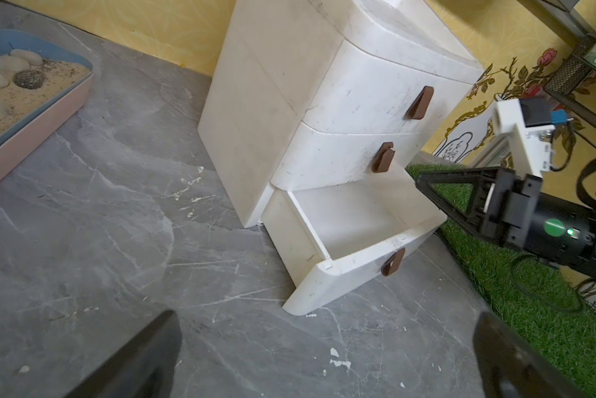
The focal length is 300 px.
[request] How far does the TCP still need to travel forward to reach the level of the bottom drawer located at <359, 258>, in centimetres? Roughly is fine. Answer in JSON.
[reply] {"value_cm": 16}
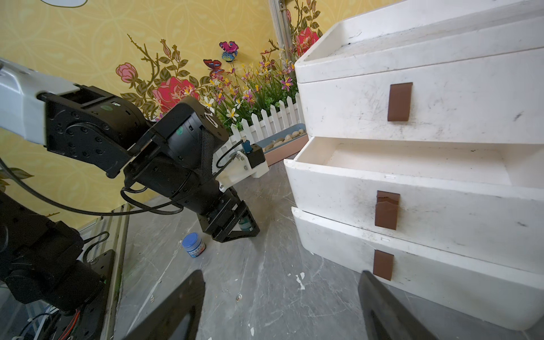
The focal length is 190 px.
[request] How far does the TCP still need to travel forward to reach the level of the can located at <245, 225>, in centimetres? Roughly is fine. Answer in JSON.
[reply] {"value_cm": 22}
